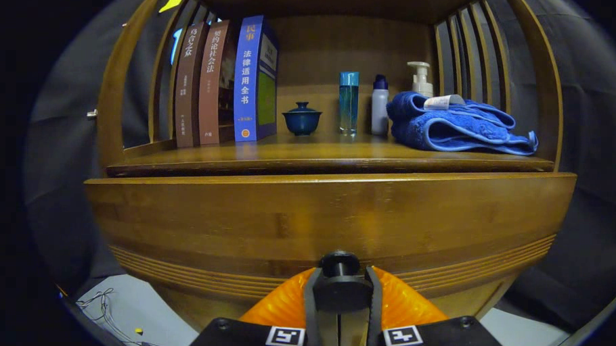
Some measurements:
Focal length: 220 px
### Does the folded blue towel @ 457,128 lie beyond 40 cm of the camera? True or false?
false

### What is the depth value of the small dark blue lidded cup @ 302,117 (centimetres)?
40.3 cm

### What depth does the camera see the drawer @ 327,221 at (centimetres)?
15.4 cm

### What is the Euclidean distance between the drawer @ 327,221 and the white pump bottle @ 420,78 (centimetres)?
39.7 cm

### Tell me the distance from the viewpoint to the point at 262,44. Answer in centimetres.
34.7 cm

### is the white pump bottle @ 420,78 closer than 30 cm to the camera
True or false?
false

